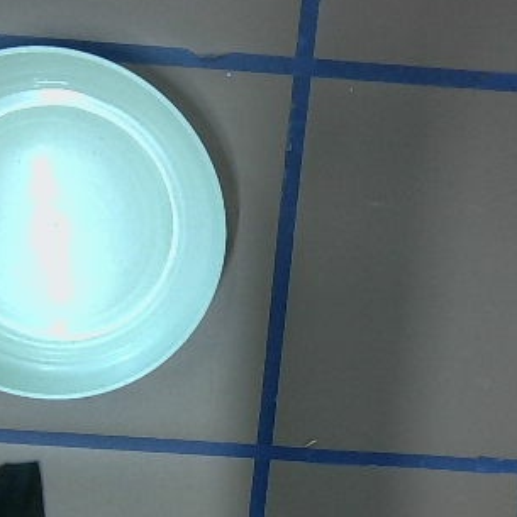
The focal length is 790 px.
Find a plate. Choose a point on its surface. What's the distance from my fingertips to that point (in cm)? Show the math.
Where the fingertips would meet: pixel (280, 476), depth ≈ 15.9 cm
Plate: pixel (46, 209), depth ≈ 45.2 cm
Forward = object depth − fingertip depth = 45.2 − 15.9 = 29.3 cm
Right of the fingertips ≈ -11.2 cm
Down from the fingertips ≈ -8.1 cm
Distance = √(forward² + right² + down²) = √(29.3² + (-11.2)² + (-8.1)²) = 32.4 cm
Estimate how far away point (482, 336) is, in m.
0.48
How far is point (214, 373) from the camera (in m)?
0.49
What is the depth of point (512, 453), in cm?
50.6
